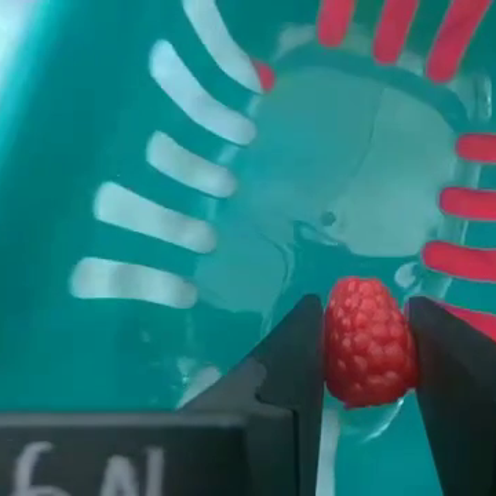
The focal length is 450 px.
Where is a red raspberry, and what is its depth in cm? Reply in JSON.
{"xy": [367, 342], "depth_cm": 9.9}
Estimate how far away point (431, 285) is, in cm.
20.0
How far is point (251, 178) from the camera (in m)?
0.205
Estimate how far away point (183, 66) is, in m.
0.172
